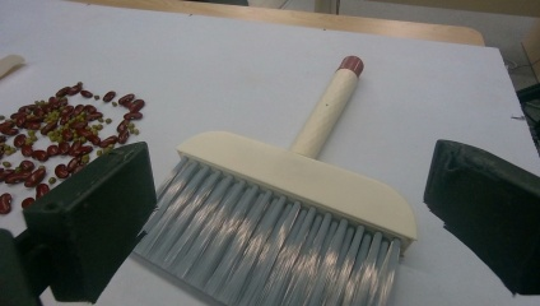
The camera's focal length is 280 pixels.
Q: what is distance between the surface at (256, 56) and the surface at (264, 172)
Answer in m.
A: approximately 0.193 m
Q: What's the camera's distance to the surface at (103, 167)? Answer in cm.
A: approximately 7.1 cm
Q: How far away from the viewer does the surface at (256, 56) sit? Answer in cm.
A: approximately 32.3 cm
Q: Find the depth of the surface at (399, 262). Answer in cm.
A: approximately 15.8 cm
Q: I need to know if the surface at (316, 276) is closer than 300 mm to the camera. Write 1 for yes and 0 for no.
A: 1
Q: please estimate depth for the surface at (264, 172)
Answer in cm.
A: approximately 17.7 cm
